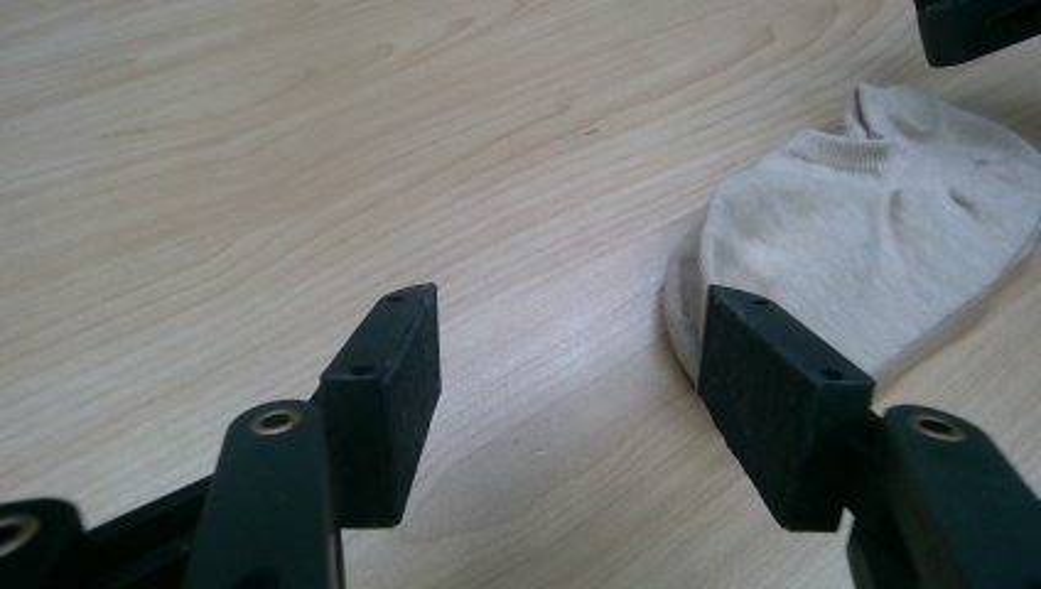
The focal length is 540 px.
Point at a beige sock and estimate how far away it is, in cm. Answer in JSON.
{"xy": [872, 227], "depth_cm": 18.5}
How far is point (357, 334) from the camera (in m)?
0.084
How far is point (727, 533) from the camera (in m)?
0.146
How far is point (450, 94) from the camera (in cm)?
25.5
